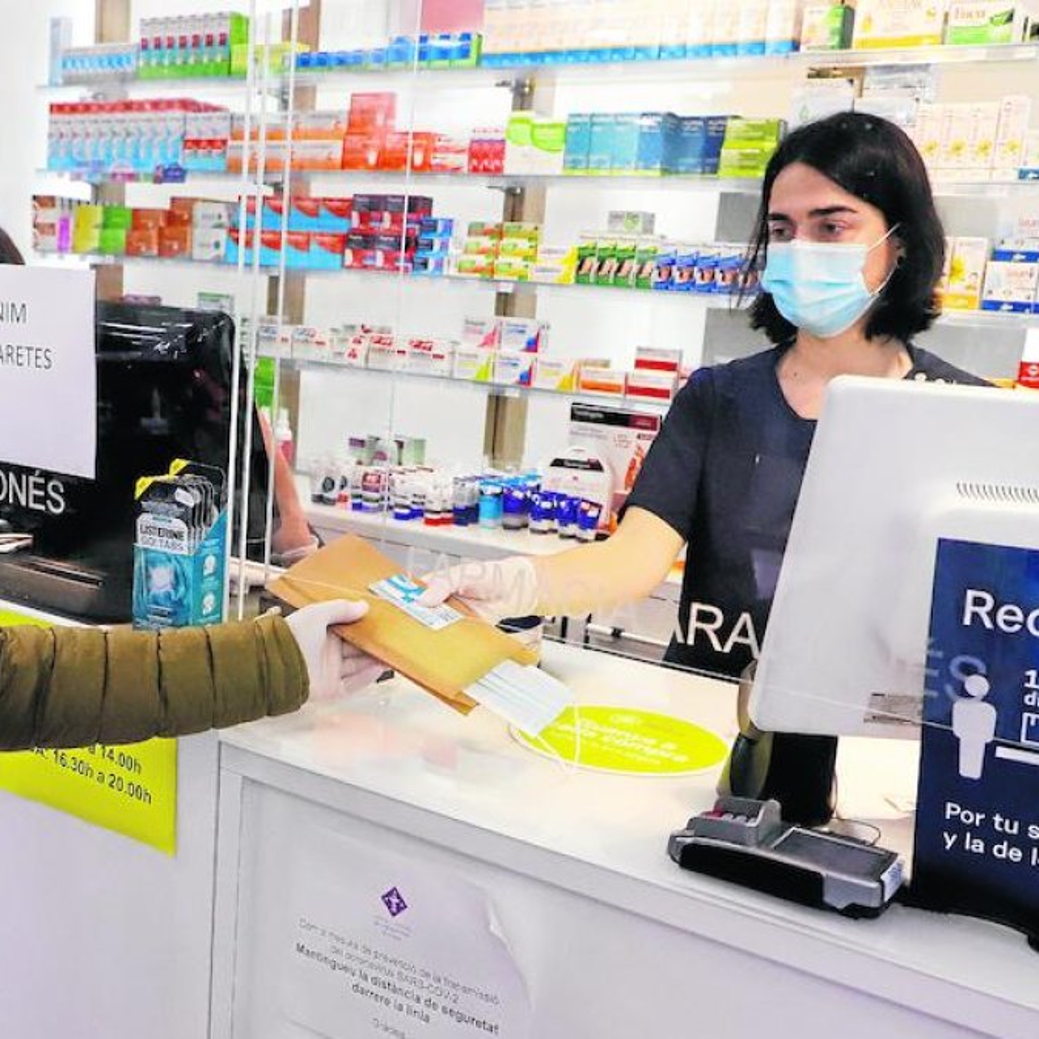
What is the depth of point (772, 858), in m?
1.18
